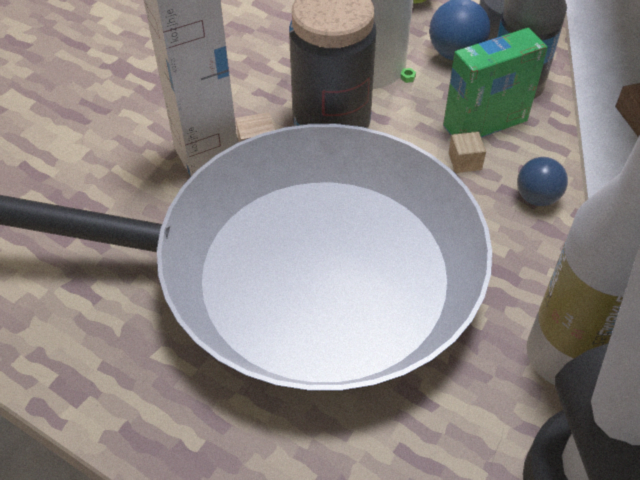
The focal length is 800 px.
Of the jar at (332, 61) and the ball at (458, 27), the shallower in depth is the jar.
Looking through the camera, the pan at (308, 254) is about 619mm away.
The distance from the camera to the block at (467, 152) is 658mm.
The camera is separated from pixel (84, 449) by 525mm.
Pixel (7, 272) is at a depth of 614mm.
